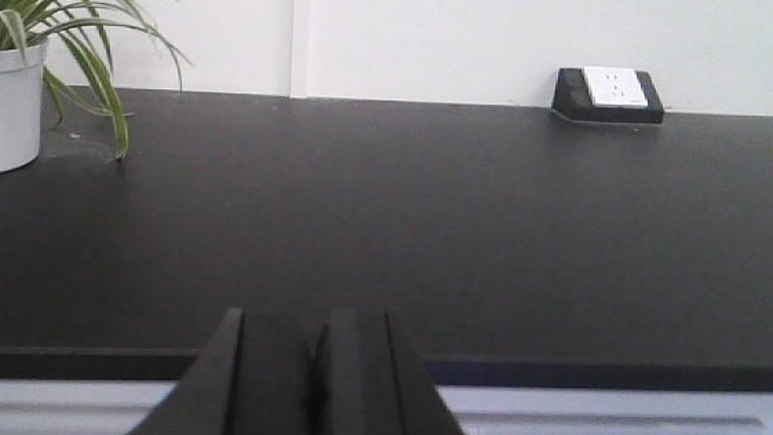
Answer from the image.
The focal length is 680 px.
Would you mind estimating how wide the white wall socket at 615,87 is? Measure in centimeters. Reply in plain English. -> Something like 8.6 cm.
